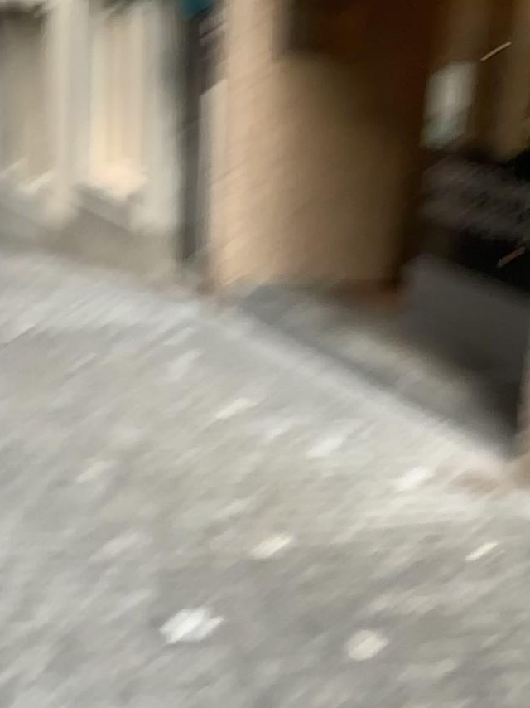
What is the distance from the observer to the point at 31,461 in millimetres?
4794

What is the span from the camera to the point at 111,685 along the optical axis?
9.86 feet

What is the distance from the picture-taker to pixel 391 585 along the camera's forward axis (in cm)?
373

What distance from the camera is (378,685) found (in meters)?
3.06

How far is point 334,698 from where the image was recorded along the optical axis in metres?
2.98

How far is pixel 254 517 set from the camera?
4.26 metres
